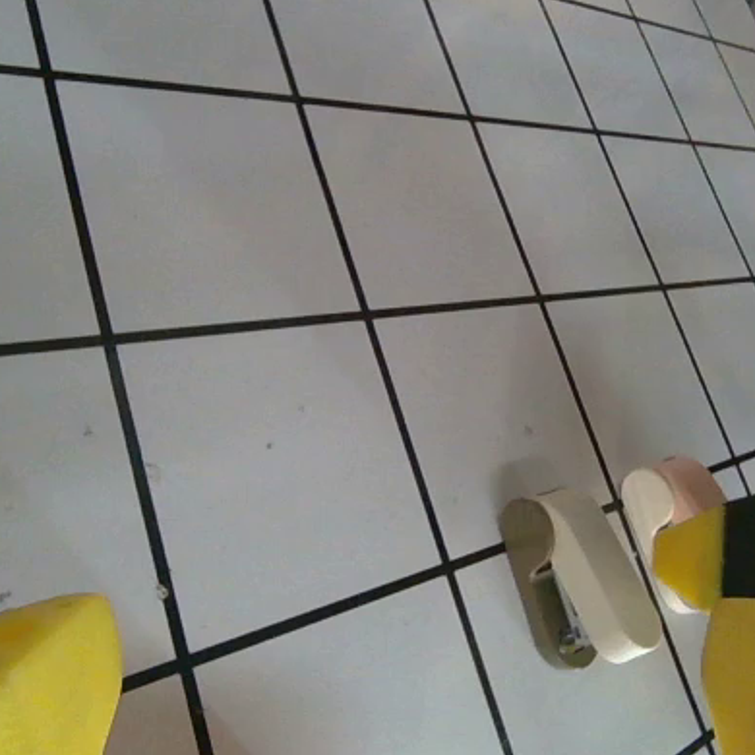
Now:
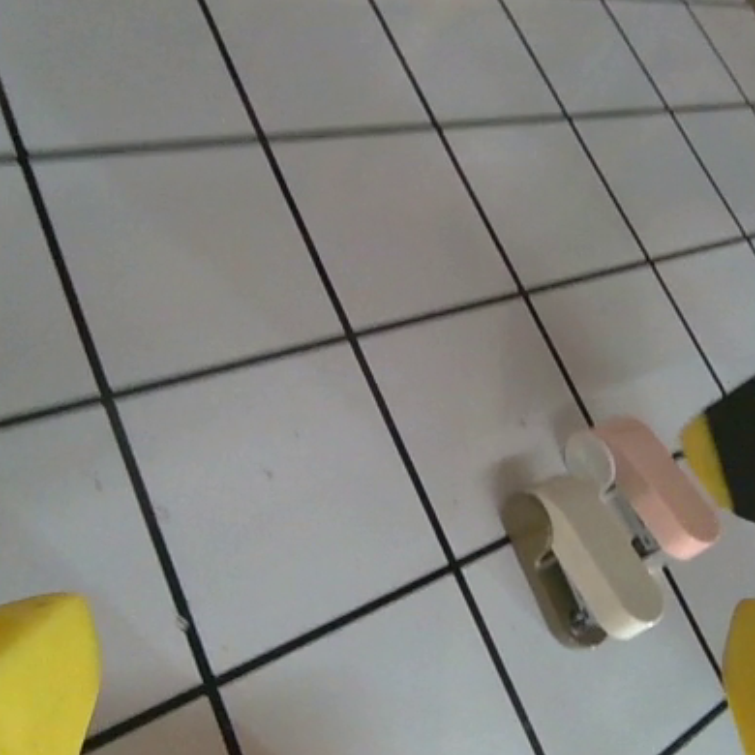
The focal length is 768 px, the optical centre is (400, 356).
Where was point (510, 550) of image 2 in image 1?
[504, 559]
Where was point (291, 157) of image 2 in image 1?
[324, 121]
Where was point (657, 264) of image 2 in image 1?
[668, 290]
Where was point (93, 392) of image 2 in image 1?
[94, 332]
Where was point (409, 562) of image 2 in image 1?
[403, 557]
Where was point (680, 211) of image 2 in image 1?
[694, 243]
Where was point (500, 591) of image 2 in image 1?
[491, 599]
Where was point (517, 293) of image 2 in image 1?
[534, 298]
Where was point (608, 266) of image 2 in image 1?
[624, 285]
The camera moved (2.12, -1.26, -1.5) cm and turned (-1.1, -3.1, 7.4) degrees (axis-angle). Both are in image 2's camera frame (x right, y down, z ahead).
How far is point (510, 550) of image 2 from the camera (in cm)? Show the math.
In image 1: (504, 559)
Lens distortion: small
Corrected for the turn = (504, 559) rotated by (1.1, 3.1, -7.4) degrees = (571, 527)
Disparity in x = 571 - 510 = 61 px
Pixels from centre = 571 - 400 = 171 px
Depth = (focal length * move right - pixels from centre * move ahead) / disparity = (768 * 2.12 - 171 * (-1.5)) / 61 = (1628.16 - (-256.5)) / 61 = 1884.66 / 61 = 30.9 cm
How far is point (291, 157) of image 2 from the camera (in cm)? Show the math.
In image 1: (324, 121)
Lens distortion: small
Corrected for the turn = (324, 121) rotated by (1.1, 3.1, -7.4) degrees = (335, 115)
Disparity in x = 335 - 291 = 44 px
Pixels from centre = 335 - 400 = -65 px
Depth = (focal length * move right - pixels from centre * move ahead) / disparity = (768 * 2.12 - (-65) * (-1.5)) / 44 = (1628.16 - 97.5) / 44 = 1530.66 / 44 = 34.8 cm
